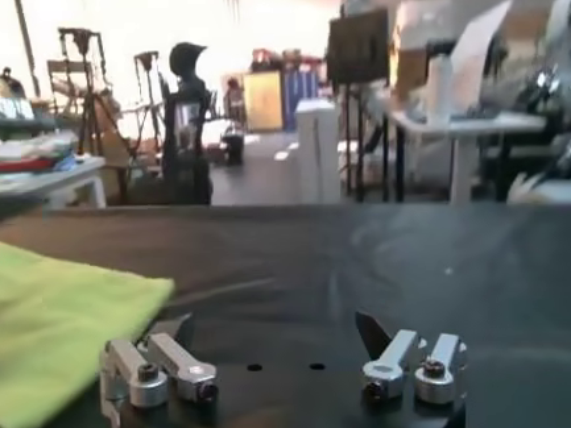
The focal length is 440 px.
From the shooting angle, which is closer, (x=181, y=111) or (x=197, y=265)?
(x=197, y=265)

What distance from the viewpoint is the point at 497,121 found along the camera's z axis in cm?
134.3

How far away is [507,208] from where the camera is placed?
601 mm

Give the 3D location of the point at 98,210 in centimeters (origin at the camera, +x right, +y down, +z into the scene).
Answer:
(-31.9, -0.7, 71.8)

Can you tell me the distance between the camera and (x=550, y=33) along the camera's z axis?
252.3 centimetres

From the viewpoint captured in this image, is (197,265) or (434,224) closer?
(197,265)

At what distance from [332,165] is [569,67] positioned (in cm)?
199.2

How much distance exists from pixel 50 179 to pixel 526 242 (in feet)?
3.618

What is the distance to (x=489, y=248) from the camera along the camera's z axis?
485 millimetres

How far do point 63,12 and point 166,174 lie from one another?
14.514ft

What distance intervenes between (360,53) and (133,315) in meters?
2.088

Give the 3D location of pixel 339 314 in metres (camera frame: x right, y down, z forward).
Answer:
(0.045, 0.086, 0.373)

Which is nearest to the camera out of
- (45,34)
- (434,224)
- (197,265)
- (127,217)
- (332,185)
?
(197,265)

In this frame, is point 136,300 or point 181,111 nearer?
point 136,300

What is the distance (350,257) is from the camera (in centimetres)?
48.1

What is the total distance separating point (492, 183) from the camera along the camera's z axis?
3647 mm

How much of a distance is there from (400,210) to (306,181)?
701 millimetres

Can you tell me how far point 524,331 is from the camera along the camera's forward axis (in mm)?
337

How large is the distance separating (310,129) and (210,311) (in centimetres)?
94.6

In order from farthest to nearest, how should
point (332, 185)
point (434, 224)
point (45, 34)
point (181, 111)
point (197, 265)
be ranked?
point (45, 34) > point (181, 111) > point (332, 185) > point (434, 224) > point (197, 265)

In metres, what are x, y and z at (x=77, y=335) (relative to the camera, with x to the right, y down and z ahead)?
(-0.150, 0.087, 0.299)

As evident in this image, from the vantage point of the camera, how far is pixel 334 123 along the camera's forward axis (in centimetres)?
126.0

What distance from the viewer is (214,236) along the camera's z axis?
567 millimetres
